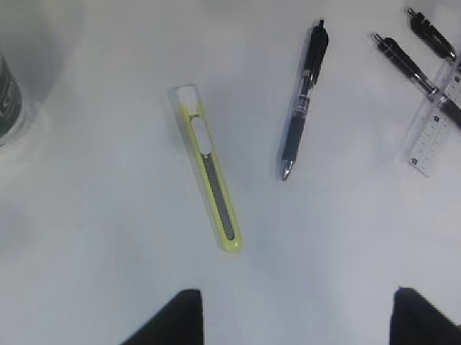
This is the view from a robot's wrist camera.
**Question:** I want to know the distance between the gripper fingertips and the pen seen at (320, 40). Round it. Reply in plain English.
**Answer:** The gap from the gripper tips to the pen seen at (320, 40) is around 31 centimetres.

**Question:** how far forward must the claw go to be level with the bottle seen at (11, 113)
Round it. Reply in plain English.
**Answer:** The forward offset of the bottle seen at (11, 113) from the gripper's fingertips along the gripper's axis is 16 centimetres.

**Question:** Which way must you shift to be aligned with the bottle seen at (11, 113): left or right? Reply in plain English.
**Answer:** From the hand's current position, the bottle seen at (11, 113) is to the left.

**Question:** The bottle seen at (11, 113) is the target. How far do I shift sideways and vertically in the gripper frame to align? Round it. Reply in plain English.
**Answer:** Aligning the claw with the bottle seen at (11, 113) in the end effector's frame takes 16 centimetres left and 3 centimetres up.

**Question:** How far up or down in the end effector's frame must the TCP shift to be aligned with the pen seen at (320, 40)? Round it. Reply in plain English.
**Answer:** In the gripper's own frame, the vertical correction needed to align with the pen seen at (320, 40) is 6 centimetres up.

